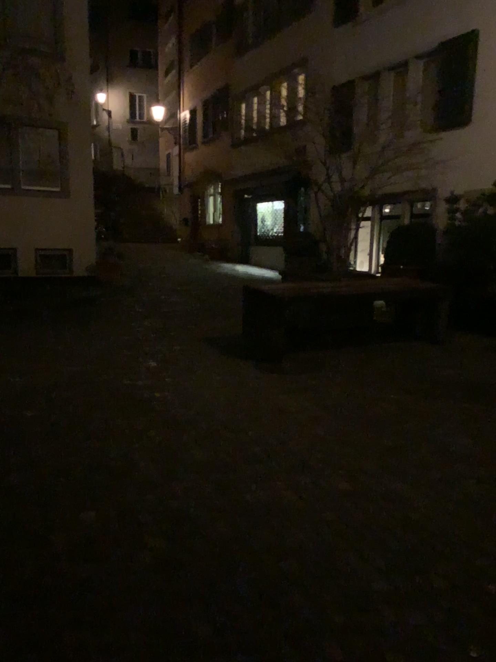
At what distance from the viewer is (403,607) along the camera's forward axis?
216cm

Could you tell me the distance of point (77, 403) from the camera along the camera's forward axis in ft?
14.1

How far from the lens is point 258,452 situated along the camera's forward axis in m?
3.57

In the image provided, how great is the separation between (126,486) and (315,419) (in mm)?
1722

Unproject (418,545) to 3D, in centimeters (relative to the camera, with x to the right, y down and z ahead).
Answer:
(82, 106, 261)

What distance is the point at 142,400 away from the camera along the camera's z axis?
444cm

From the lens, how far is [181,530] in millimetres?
2629

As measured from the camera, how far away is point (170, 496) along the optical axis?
2.95 meters

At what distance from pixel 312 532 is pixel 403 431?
5.43 feet

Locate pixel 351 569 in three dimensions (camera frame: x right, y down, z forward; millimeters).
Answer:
(458, 1074, 2389)

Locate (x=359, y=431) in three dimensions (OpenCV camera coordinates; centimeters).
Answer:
(83, 80, 404)

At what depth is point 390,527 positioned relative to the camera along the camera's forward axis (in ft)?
9.04

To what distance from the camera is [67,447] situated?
350 centimetres

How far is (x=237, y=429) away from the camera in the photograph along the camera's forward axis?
395cm
